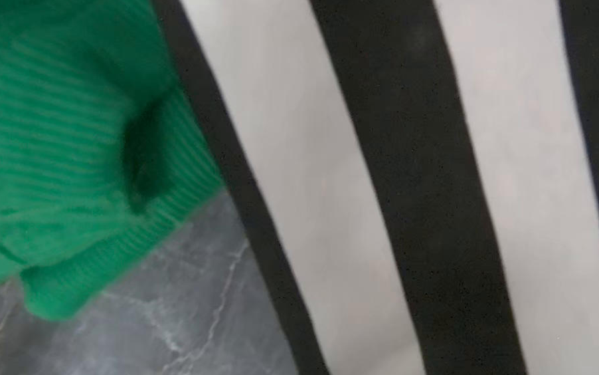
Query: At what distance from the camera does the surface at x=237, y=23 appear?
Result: 0.090 metres
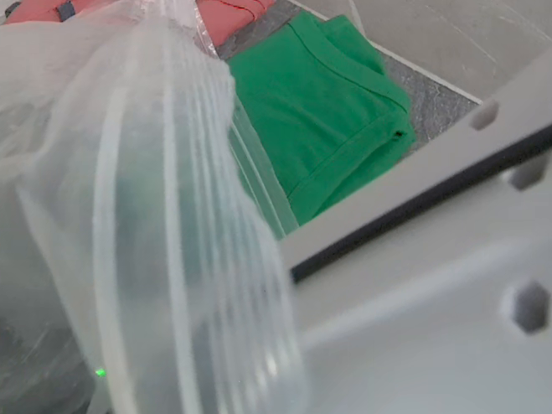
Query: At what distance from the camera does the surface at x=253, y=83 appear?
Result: 0.530 metres
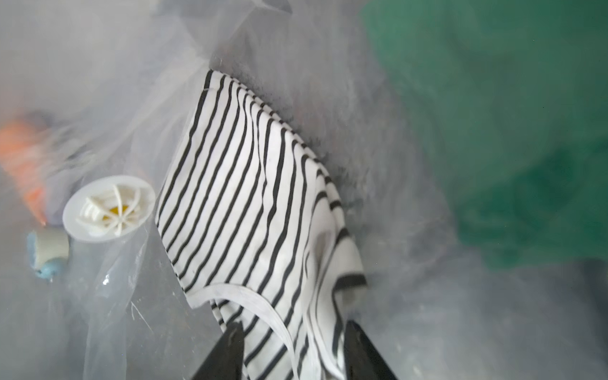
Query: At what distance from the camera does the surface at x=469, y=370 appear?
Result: 0.140 metres
